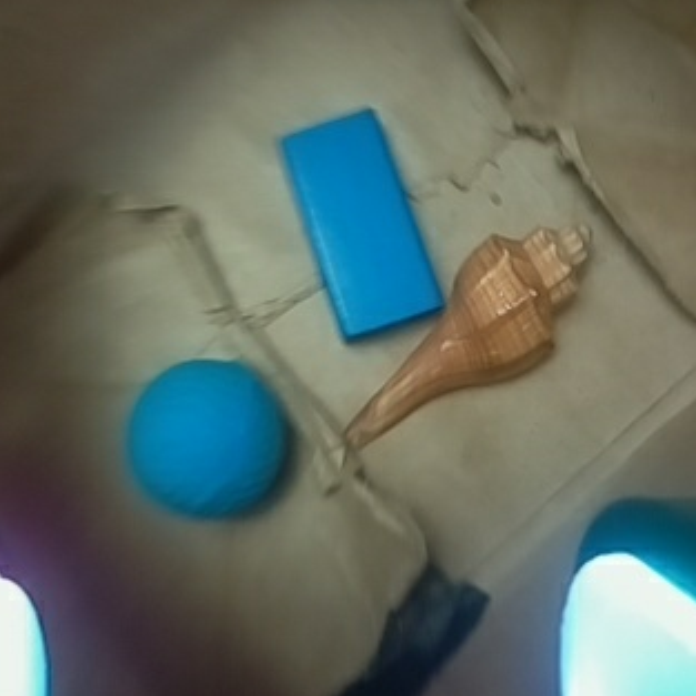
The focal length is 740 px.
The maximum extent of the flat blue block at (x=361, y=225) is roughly 6 centimetres.
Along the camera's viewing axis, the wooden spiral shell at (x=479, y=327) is 19 centimetres out.
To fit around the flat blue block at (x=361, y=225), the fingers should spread 3 centimetres.
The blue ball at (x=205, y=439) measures 4 centimetres across.
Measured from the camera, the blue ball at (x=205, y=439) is 19 centimetres away.
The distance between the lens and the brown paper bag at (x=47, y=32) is 19 centimetres.
